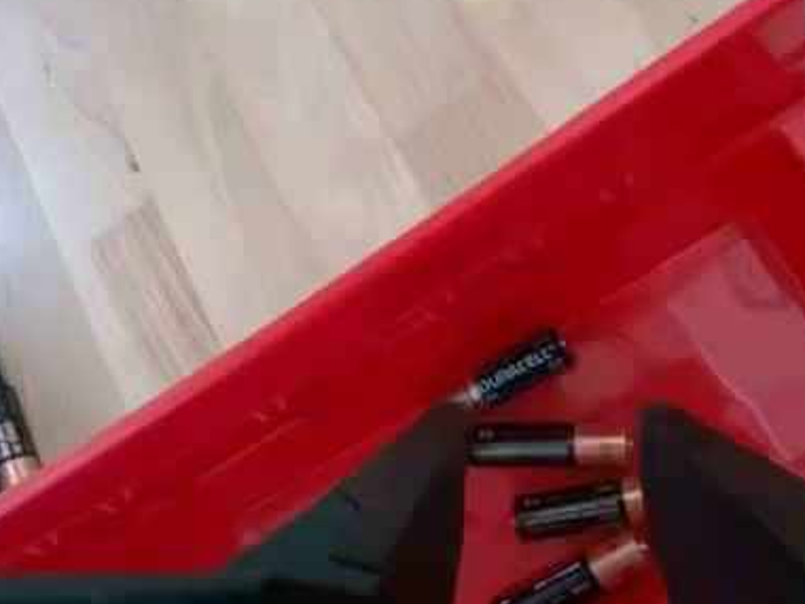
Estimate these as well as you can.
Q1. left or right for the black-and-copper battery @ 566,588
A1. Pretty sure it's right.

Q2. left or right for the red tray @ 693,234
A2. Pretty sure it's right.

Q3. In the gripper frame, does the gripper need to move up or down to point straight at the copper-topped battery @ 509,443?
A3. It's down.

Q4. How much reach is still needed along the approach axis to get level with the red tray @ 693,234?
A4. 10.7 cm in the pointing direction.

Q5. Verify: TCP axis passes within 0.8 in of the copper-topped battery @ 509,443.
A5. no

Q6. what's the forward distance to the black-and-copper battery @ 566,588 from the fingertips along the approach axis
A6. About 6.3 cm, forward only.

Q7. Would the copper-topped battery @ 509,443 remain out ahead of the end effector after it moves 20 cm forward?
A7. no

